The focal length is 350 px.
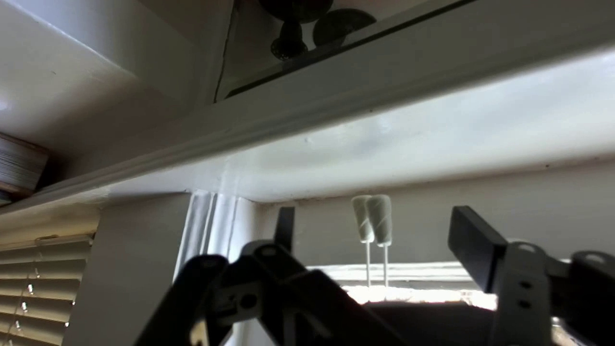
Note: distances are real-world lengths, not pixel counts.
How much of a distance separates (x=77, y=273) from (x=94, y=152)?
0.126 meters

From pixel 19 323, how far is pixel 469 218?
469 millimetres

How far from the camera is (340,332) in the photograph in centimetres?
7.7

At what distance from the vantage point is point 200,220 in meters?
0.253

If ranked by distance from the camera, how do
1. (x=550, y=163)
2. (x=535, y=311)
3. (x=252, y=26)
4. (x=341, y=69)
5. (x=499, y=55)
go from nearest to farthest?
(x=535, y=311) < (x=499, y=55) < (x=550, y=163) < (x=341, y=69) < (x=252, y=26)

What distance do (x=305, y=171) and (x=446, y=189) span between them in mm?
82

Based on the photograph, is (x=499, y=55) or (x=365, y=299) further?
(x=365, y=299)

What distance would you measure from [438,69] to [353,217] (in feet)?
0.391

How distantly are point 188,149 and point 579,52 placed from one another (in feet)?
0.658

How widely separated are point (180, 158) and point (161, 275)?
0.085 meters

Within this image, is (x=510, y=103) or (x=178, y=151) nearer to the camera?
(x=510, y=103)

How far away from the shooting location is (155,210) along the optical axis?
27.9 cm

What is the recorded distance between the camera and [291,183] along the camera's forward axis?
0.232 metres

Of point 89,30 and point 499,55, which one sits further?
point 89,30

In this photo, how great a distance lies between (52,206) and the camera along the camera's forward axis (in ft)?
1.134

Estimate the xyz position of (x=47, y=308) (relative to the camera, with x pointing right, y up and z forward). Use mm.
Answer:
(-266, -134, 357)

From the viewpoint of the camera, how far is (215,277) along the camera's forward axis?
105mm

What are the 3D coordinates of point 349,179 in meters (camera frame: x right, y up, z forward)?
(0.024, -0.002, 0.217)

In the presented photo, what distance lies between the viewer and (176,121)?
307mm

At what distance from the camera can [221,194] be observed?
0.261 m

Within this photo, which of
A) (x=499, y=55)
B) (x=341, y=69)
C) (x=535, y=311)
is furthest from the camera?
(x=341, y=69)

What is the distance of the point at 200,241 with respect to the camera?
0.246 m

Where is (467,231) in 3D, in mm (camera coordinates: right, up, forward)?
(66, -24, 148)
